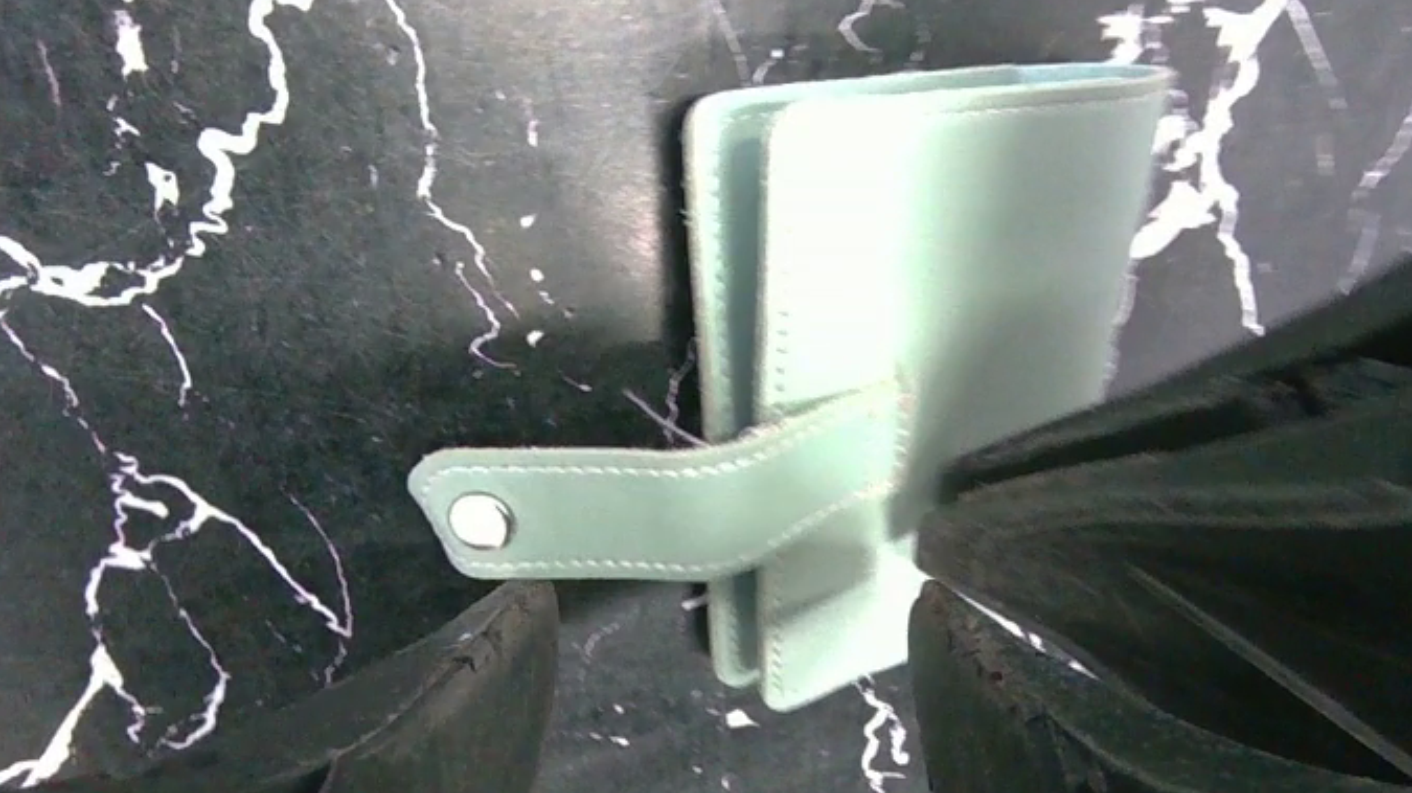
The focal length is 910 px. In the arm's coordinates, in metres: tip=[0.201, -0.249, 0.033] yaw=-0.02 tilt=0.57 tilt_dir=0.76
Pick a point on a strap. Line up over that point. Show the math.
Strap: at (607, 513)
Going straight down, the gripper lands at: (720, 578)
Gap right in the image ≈ -0.020 m
Gap up in the image ≈ 0.021 m
Image right, in the arm's axes = (cos(yaw), sin(yaw)) = (cos(-0.02), sin(-0.02)) = (1.000, -0.020)
Image up, in the arm's axes = (-sin(yaw), cos(yaw)) = (0.020, 1.000)
Move = gap right × image right + gap up × image up = -0.020 × (1.000, -0.020) + 0.021 × (0.020, 1.000) = (-0.020, 0.021) m
New position = tip + move = (0.201, -0.249) + (-0.020, 0.021) = (0.181, -0.228) m
Distance to move = √((-0.020)² + 0.021²) = 0.029 m
Lined up to begin with (within 0.02 m)? 0.029 ≥ 0.02, so no
